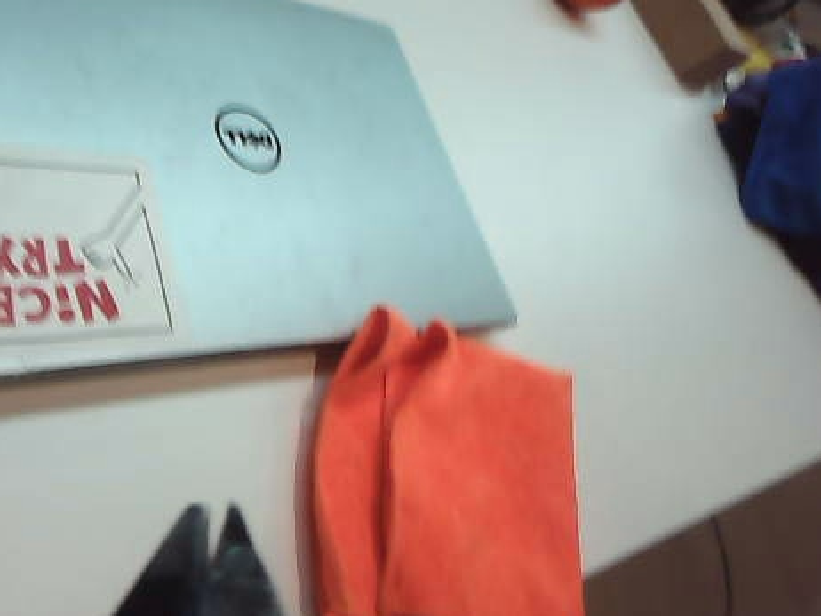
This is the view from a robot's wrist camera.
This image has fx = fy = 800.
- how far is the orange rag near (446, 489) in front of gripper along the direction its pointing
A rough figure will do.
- 0.20 metres.
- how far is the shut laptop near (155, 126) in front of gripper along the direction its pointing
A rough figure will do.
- 0.29 metres.
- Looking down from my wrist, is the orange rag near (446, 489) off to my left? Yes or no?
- No.
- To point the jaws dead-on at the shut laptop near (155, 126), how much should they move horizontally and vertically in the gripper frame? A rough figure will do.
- 0.06 metres to the left, 0.07 metres down.
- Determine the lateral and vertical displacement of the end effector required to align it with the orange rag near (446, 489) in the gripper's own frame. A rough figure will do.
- 0.08 metres to the right, 0.22 metres down.
